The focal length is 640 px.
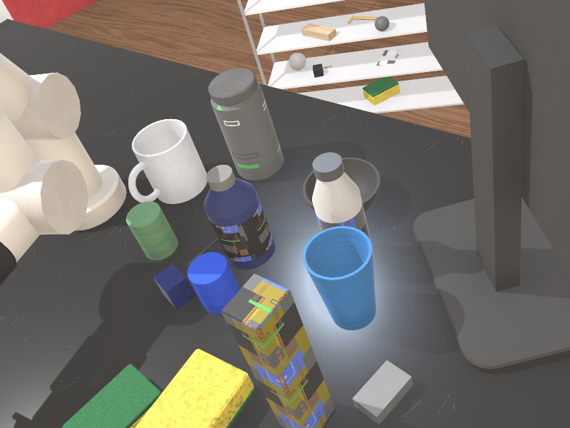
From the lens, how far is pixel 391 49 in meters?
2.059

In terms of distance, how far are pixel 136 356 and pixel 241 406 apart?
154 mm

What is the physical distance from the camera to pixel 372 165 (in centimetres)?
79.2

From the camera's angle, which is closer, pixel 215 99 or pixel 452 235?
pixel 452 235

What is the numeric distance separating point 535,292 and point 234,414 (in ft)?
1.064

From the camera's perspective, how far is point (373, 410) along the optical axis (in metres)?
0.591

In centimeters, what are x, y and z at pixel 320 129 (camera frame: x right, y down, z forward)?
(5.2, -12.3, 93.3)

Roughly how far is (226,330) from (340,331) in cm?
13.0

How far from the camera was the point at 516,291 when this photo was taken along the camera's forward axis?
649 millimetres

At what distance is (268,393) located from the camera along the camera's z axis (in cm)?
56.2

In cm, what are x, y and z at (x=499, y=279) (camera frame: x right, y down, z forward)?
(21.5, 6.6, 64.2)

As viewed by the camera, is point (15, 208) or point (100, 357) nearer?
point (15, 208)

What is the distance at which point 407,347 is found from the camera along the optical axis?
0.647m

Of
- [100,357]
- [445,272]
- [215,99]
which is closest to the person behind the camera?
[445,272]

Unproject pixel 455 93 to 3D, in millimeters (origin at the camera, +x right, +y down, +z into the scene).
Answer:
(545, -386, 2041)

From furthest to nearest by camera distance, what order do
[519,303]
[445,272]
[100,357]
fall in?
1. [100,357]
2. [445,272]
3. [519,303]

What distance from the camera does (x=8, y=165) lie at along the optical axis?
2.204 feet

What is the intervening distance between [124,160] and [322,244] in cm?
46.3

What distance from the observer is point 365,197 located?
804mm

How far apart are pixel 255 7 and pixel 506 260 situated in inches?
57.70

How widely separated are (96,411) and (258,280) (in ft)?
0.901

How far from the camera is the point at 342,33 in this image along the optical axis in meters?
1.936

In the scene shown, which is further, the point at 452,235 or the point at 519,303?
the point at 452,235
